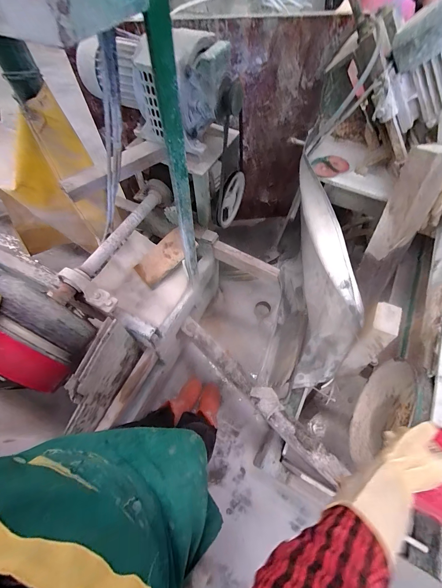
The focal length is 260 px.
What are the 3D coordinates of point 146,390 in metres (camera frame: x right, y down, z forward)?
(-0.295, 0.382, 1.035)

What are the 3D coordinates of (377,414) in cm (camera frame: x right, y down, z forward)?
(41.5, 31.9, 68.8)

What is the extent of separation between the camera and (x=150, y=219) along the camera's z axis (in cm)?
106.2

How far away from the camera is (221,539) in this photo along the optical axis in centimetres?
94.1

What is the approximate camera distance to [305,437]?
2.540 feet

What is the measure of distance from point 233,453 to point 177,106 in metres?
1.182

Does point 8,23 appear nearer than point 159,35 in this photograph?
Yes

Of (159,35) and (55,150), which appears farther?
(55,150)

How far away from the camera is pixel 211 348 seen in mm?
978

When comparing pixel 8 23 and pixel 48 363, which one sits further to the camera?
pixel 48 363

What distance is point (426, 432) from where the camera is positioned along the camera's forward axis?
40.8 cm

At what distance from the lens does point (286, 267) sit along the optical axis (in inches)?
56.78

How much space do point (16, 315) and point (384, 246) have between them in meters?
1.009

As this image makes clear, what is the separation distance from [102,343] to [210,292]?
2.121ft

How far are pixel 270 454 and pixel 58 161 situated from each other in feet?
3.707

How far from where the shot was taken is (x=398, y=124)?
2.279 ft

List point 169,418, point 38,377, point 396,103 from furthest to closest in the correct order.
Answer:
1. point 169,418
2. point 396,103
3. point 38,377

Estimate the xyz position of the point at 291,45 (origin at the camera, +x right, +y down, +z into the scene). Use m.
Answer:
(0.242, -0.852, 0.893)

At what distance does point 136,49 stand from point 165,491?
3.353 ft

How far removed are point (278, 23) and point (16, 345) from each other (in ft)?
3.863

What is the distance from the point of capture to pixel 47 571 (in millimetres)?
190

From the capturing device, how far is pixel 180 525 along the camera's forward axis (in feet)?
1.482

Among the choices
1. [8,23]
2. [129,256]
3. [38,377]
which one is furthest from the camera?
[129,256]
